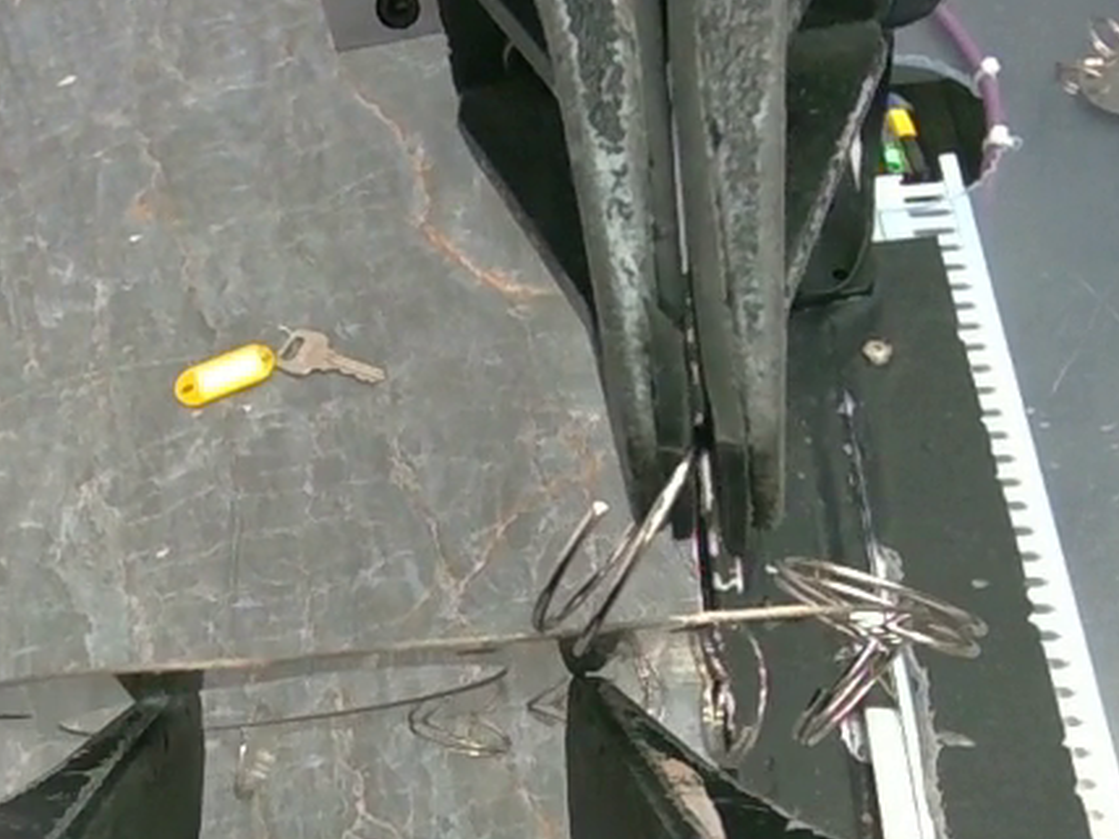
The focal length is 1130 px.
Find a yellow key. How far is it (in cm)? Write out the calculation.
Location: (226, 375)
Edges: (175, 394), (273, 356)
Apparent size = √((273 - 175)² + (394 - 356)²) = 105 px
True size ≈ 4.9 cm
Distance = focal length · true size / apparent size = 1130 · 4.9 / 105 = 52.7 cm
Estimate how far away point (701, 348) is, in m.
0.09
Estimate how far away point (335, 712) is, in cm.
44.2
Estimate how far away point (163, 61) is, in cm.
64.6
